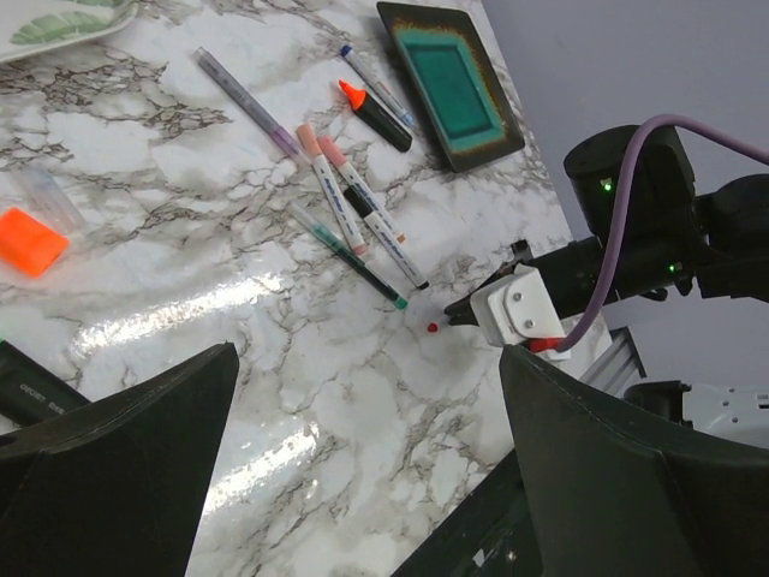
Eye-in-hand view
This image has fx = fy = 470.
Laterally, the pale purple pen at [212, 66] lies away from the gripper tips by 0.129 m to the left.
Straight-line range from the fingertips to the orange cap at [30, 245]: 0.211 m.
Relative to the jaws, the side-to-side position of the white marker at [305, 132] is 0.065 m to the left.
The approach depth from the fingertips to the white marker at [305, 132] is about 0.288 m.
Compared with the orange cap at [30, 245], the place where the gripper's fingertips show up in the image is lower.
